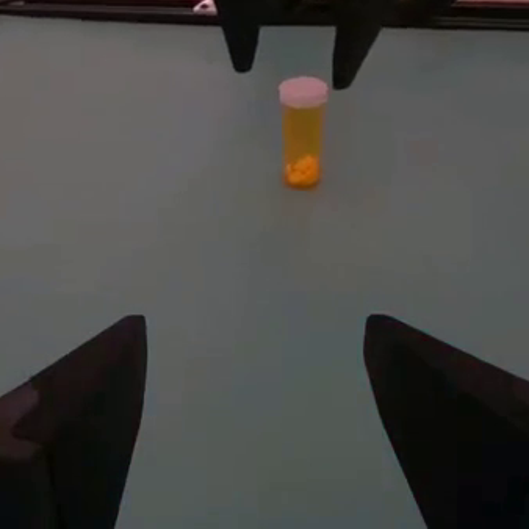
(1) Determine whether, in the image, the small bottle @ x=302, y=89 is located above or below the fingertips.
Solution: In the image, the small bottle @ x=302, y=89 is above the fingertips.
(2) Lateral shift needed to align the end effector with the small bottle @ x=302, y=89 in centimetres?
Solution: Around 4.0 centimetres to the right.
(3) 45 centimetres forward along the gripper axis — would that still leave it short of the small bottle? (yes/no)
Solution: no
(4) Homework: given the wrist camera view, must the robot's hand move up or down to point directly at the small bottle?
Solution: The answer is up.
